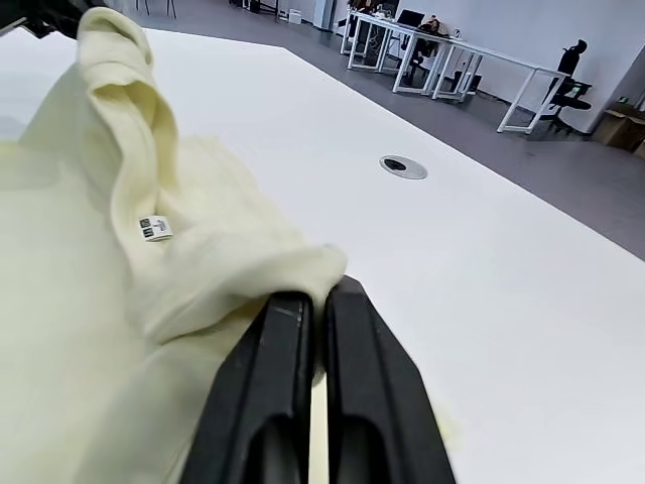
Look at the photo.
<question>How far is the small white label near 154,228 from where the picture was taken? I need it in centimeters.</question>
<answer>16.3</answer>
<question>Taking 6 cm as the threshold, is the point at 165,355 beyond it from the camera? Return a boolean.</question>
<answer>true</answer>
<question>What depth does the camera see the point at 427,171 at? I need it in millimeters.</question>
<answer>369</answer>
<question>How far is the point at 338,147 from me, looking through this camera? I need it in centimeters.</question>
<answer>37.3</answer>
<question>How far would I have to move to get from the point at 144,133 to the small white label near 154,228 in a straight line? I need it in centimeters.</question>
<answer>6.4</answer>
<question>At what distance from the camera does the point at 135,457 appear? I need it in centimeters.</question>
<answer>10.1</answer>
